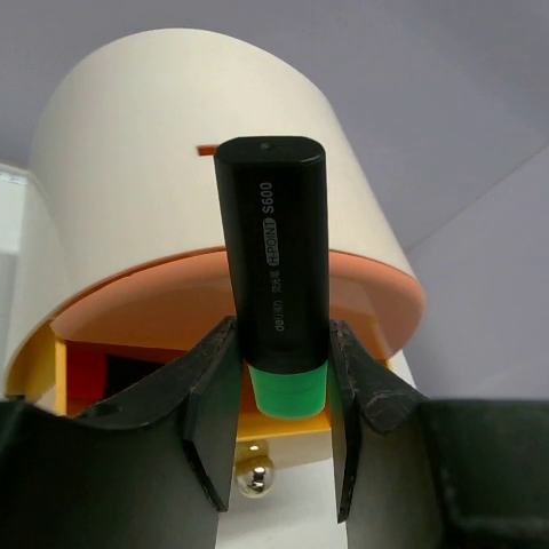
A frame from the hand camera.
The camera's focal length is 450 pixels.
The green cap @ (288, 392) within 0.04 m of the fingers' ends?
1. Yes 2. No
1.
Please report the left/right offset of the small shiny knob @ (254, 475) from the gripper.
1. 0.020 m to the right 2. 0.020 m to the left
2.
Estimate the distance from the fingertips to the yellow drawer @ (37, 372).
1. 0.133 m 2. 0.210 m
1.
